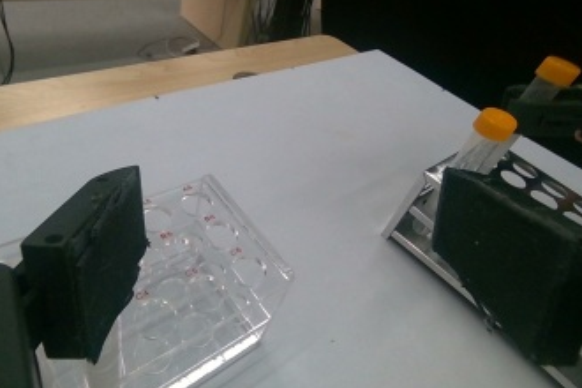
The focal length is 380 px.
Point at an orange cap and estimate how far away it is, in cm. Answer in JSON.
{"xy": [496, 124], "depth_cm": 22.4}
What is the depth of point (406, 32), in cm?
120.3
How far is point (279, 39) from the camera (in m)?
1.553
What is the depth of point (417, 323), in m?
0.263
